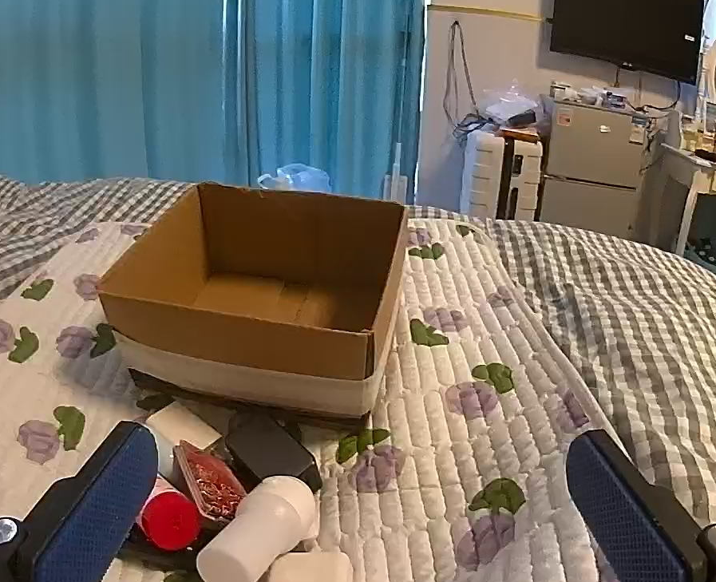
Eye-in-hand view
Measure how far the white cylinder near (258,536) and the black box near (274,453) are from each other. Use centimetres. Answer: About 9.7 centimetres
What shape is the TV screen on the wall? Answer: The TV screen is rectangular.
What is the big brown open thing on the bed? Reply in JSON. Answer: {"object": "cardboard box"}
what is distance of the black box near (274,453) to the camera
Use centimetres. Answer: About 34.1 centimetres
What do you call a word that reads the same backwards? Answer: A palindrome
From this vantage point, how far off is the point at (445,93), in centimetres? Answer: About 209.9 centimetres
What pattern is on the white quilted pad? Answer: Purple flowers with green leaves
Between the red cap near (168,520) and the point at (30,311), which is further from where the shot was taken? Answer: The point at (30,311)
